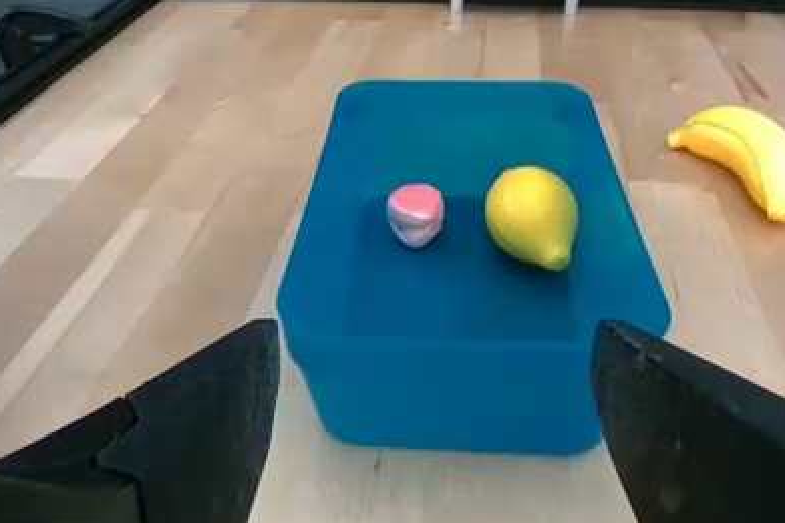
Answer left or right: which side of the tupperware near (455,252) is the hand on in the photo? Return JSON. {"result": "left"}
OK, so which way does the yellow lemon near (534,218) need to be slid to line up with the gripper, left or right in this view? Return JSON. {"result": "left"}
